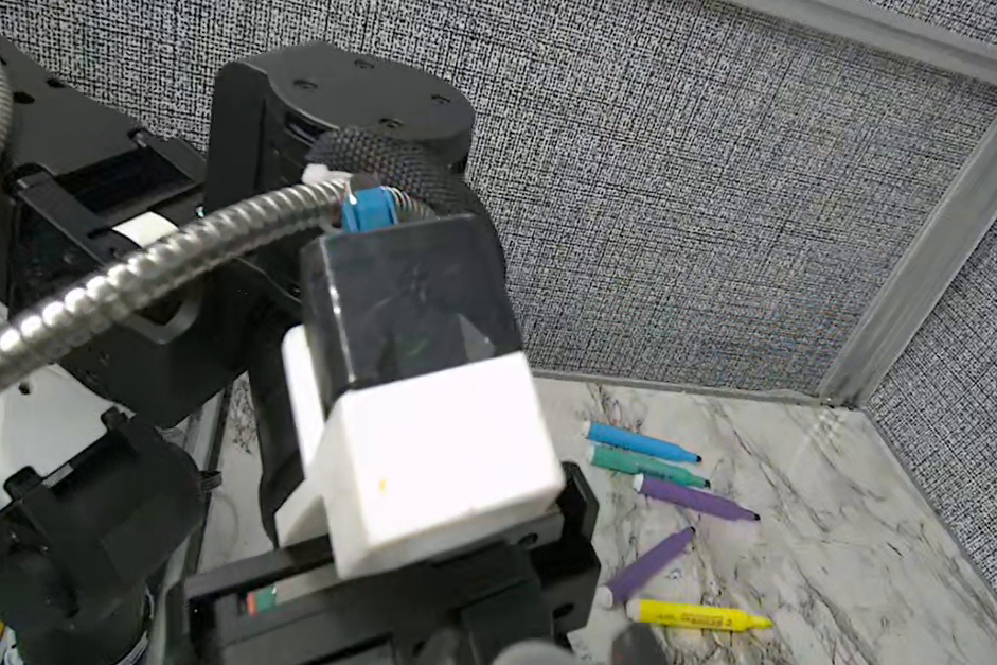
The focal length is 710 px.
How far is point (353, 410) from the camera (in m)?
0.104
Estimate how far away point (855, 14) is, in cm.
64.3
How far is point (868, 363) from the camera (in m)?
0.883
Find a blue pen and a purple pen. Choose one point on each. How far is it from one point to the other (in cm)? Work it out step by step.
Blue pen: at (609, 435), depth ≈ 67.9 cm
Purple pen: at (701, 501), depth ≈ 65.4 cm
Gap in the image plane ≈ 9.7 cm
Depth gap = 67.9 − 65.4 = 2.5 cm
Total distance = √(gap in the image plane² + depth gap²) = √(9.7² + 2.5²) = 10.0 cm
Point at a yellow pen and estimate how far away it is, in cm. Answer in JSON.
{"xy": [715, 616], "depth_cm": 55.3}
